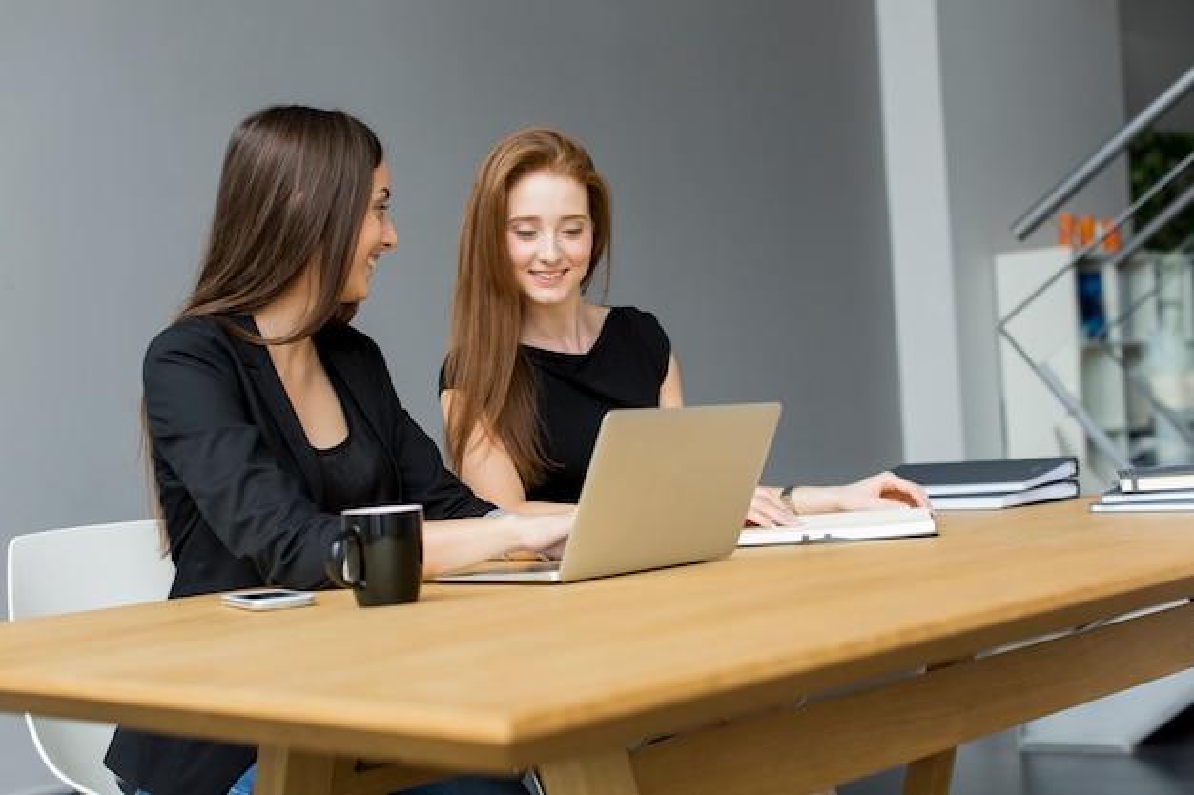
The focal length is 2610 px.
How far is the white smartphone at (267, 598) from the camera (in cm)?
338.4
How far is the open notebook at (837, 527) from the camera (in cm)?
383.8
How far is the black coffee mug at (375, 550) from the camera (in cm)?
328.7
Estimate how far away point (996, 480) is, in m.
4.377
